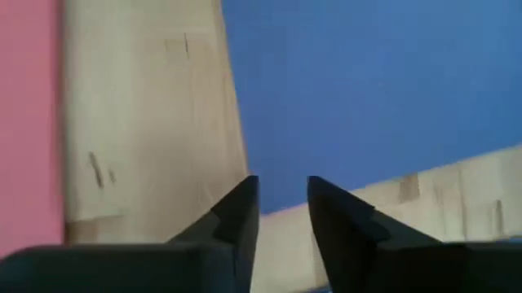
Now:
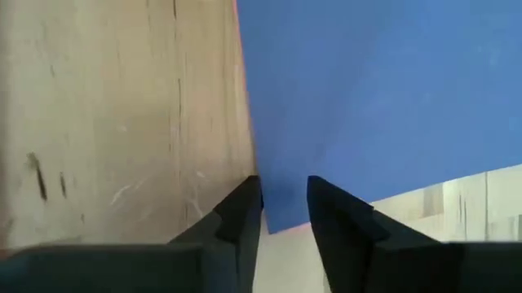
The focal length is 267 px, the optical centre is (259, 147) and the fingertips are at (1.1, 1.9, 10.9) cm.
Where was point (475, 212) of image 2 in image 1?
[451, 198]
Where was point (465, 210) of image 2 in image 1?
[441, 196]
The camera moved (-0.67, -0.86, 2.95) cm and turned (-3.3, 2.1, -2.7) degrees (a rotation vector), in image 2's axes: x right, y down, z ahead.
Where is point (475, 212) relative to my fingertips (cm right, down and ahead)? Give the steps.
In image 1: (451, 198)
Lens distortion: small
Without the rotation = (451, 198) rotated by (3.3, -2.1, 2.7) degrees = (433, 190)
Parallax in x = 433 − 475 = -42 px
Pixels from centre = 433 − 259 = 174 px
Depth = (focal length × move right − pixels from centre × move ahead) / parallax = (267 × (-0.67) − 174 × 2.95) / (-42) = (-178.89 − 513.3) / (-42) = -692.19 / (-42) = 16.5 cm
Right of the camera ≈ 13.6 cm
Down from the camera ≈ 4.1 cm
From the fingertips = (right, down, depth) − fingertips = (13.6, 4.1, 16.5) − (1.1, 1.9, 10.9) = (12.5, 2.2, 5.6) cm
Is that point where the fingertips would close? no
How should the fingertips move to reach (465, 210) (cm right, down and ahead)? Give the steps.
In image 1: (441, 196)
Lens distortion: small
Without the rotation = (441, 196) rotated by (3.3, -2.1, 2.7) degrees = (423, 187)
Parallax in x = 423 − 465 = -42 px
Pixels from centre = 423 − 259 = 164 px
Depth = (focal length × move right − pixels from centre × move ahead) / parallax = (267 × (-0.67) − 164 × 2.95) / (-42) = (-178.89 − 483.8) / (-42) = -662.69 / (-42) = 15.8 cm
Right of the camera ≈ 12.4 cm
Down from the camera ≈ 3.8 cm
From the fingertips = (right, down, depth) − fingertips = (12.4, 3.8, 15.8) − (1.1, 1.9, 10.9) = (11.3, 1.9, 4.9) cm
Is that point where the fingertips would close? no
